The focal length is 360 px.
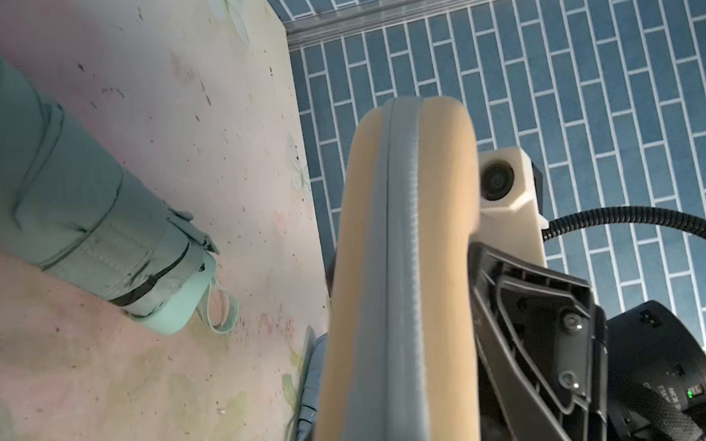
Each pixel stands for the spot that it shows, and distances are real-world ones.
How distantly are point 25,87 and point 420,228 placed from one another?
0.558 feet

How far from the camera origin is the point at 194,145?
324 mm

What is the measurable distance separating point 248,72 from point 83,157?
0.316 metres

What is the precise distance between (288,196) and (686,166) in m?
0.672

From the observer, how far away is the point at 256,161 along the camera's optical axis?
434 millimetres

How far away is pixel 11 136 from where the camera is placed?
0.151m

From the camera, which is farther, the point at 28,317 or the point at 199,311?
the point at 199,311

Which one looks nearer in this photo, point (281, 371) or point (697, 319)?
point (281, 371)

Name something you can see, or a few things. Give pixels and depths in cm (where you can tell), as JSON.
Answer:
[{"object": "mint umbrella", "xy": [15, 168], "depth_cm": 15.2}, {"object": "beige sleeve", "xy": [399, 323]}]

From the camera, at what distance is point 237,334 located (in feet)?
1.110

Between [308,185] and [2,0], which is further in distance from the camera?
[308,185]

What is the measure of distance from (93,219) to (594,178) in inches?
26.92

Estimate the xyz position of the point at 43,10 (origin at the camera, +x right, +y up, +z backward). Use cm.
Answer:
(-16.2, 10.6, -21.8)

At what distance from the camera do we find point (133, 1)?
0.937 feet

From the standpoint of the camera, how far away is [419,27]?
2.158 feet

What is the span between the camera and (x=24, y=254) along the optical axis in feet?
0.558

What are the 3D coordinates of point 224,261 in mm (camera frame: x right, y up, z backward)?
(-111, -34, -337)

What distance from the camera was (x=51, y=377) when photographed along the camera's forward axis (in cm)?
18.7
